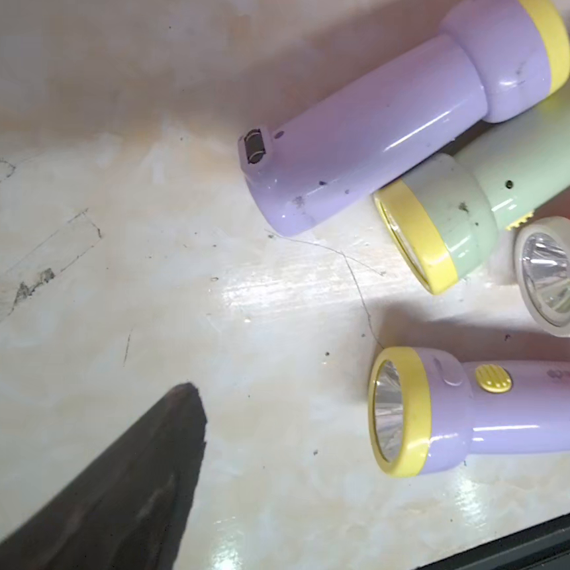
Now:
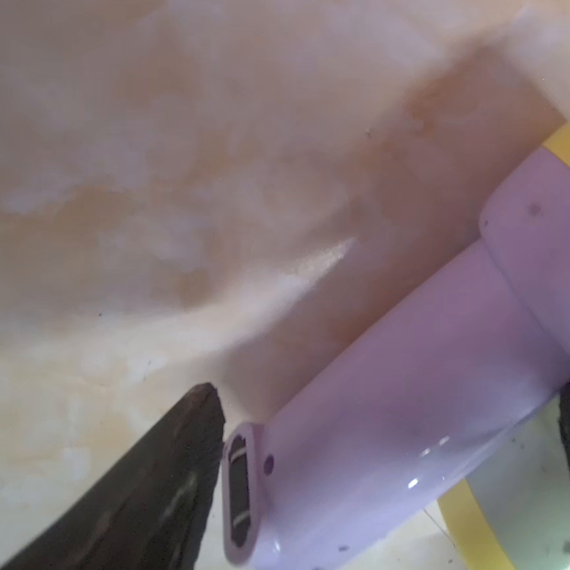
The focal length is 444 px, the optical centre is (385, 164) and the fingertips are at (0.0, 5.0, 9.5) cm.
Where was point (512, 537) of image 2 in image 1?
[428, 199]
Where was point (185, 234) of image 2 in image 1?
out of view
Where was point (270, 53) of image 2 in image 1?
out of view
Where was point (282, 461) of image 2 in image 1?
[288, 133]
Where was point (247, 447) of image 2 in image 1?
[261, 132]
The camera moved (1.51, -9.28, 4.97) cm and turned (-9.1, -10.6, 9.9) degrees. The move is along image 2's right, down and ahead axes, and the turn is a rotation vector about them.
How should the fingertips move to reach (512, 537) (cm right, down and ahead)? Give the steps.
In image 1: (428, 199)
Lens distortion: small
Corrected for the turn = (428, 199) rotated by (9.1, 10.6, -9.9) degrees = (513, 113)
Shift in y = 113 - 537 = -424 px
Pixels from centre = 113 - 164 = -51 px
Depth = (focal length * move down - pixels from centre * move ahead) / shift = (444 * (-9.28) - (-51) * 4.97) / (-424) = (-4120.32 - (-253.47)) / (-424) = -3866.85 / (-424) = 9.1 cm
Right of the camera ~ 2.6 cm
Down from the camera ~ 7.2 cm
Offset = (right, down, depth) - fingertips = (2.6, 7.2, 9.1) - (0.0, 5.0, 9.5) = (2.6, 2.2, -0.4) cm
Between the fingers? maybe
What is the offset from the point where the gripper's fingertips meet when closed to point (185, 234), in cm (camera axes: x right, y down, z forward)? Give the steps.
In image 1: out of view, so can't triangulate
Estimated depth ~ 10.5 cm
Right of the camera = (x - centre x) * depth / focal length = (185 - 385) * 10.5 / 444 = -4.7 cm
Down from the camera = (y - centre y) * depth / focal length = (234 - 164) * 10.5 / 444 = 1.7 cm
Offset = (right, down, depth) - fingertips = (-4.7, 1.7, 10.5) - (0.0, 5.0, 9.5) = (-4.7, -3.3, 1.0) cm
Between the fingers? no
